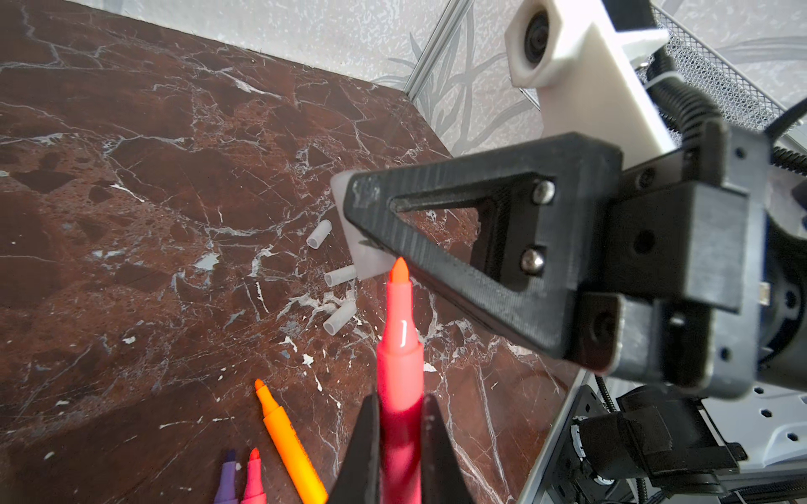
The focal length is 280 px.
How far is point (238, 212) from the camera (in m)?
0.302
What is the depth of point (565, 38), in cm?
10.9
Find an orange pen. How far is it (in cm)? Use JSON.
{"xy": [307, 481], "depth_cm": 20.0}
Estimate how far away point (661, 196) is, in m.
0.073
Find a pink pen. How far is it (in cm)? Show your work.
Pixel: (399, 352)
Endpoints: (377, 380), (423, 380)
Apparent size = 423 - 377 = 46 px
Real size ≈ 1.4 cm
Distance from the camera = focal length × real size / apparent size = 280 × 1.4 / 46 = 8.5 cm
